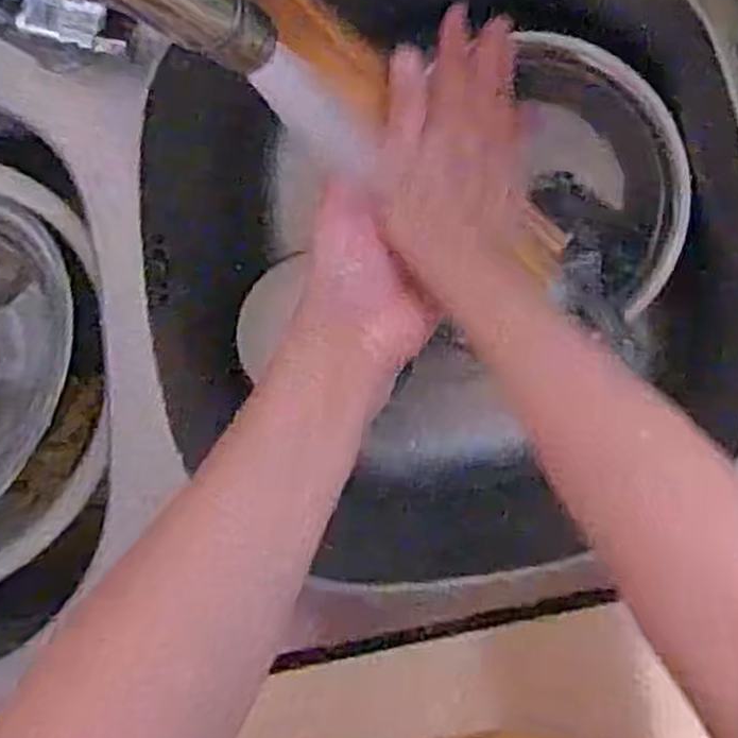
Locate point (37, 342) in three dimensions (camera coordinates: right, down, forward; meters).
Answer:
(-0.220, -0.030, 0.645)

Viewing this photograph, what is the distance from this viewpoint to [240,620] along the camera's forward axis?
37.6cm

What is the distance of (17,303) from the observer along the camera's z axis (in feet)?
2.143

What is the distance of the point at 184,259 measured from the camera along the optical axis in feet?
1.813

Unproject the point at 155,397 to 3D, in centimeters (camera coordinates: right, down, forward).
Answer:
(-11.6, 0.8, 53.2)

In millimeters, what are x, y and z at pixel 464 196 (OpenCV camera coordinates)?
(47, -85, 401)

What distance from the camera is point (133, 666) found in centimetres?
35.5

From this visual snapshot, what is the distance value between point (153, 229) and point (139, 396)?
0.097 metres

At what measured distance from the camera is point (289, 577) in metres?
0.395

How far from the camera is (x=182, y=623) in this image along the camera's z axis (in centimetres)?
36.5

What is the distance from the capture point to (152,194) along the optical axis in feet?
1.737

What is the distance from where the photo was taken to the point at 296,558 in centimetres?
39.8

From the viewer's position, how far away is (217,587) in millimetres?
374
